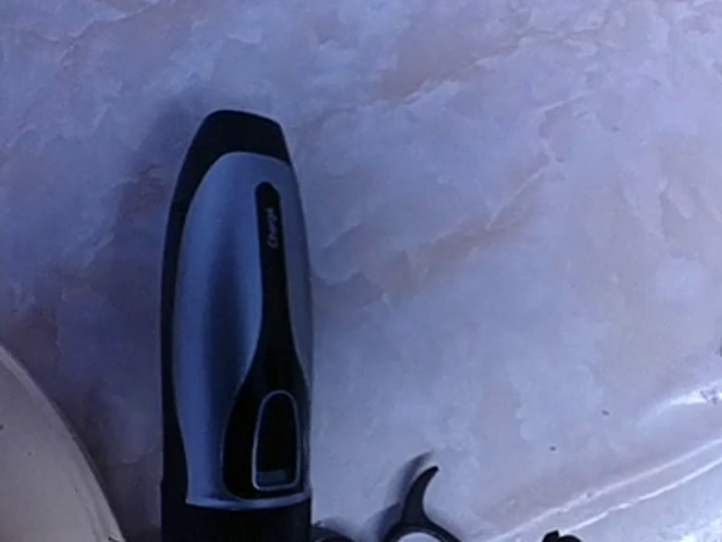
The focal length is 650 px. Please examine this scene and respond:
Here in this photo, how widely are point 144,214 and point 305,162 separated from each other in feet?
0.170

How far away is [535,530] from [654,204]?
10.3 cm

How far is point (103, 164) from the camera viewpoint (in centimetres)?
19.1

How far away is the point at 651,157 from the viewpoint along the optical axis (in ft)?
0.605

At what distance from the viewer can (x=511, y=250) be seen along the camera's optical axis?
184 mm

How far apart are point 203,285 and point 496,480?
100 mm

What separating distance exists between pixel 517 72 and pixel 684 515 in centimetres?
14.7

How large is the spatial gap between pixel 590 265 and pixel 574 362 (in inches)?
1.13

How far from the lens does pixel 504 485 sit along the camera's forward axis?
17.9cm

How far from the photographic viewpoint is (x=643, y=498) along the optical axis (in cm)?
17.7

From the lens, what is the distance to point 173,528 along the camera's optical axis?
0.476 ft

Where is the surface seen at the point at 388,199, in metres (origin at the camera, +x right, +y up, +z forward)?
(0.008, 0.021, 0.187)

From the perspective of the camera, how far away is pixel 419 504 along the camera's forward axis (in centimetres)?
17.9

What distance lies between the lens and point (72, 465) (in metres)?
0.173

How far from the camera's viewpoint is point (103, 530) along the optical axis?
171mm

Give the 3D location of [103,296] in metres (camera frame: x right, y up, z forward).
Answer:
(-0.078, -0.008, 0.188)

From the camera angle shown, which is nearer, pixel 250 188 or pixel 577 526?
pixel 250 188

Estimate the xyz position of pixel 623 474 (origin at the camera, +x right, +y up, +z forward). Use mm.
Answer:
(79, -61, 178)

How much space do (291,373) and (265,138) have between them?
6.0 centimetres

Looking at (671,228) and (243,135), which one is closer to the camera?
(243,135)

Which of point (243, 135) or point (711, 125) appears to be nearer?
point (243, 135)
